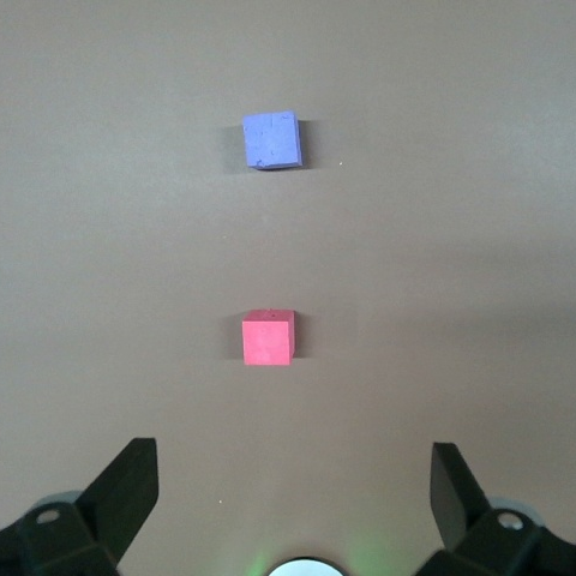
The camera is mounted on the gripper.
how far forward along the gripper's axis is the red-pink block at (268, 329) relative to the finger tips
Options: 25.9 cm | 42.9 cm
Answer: 42.9 cm
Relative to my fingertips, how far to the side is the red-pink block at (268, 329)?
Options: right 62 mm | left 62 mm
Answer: left 62 mm
